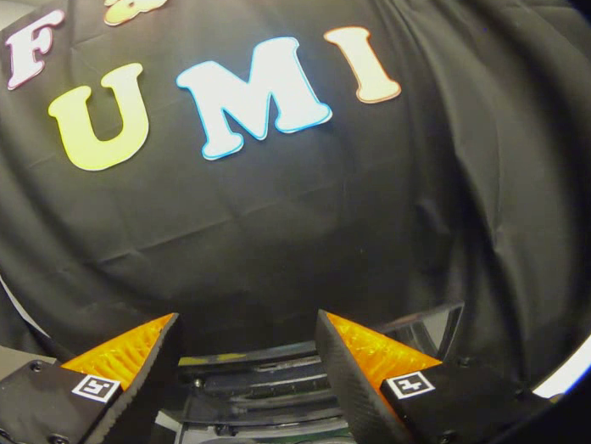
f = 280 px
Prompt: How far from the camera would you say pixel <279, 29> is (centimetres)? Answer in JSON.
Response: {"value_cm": 62.8}

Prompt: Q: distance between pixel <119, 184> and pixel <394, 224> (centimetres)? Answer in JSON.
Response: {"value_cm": 83.7}

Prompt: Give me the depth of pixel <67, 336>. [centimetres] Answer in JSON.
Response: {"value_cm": 68.3}

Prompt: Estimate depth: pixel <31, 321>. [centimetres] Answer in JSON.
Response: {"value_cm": 60.8}

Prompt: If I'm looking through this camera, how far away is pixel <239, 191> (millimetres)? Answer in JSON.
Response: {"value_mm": 720}

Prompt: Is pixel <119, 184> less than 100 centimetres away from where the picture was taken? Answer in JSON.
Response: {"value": true}

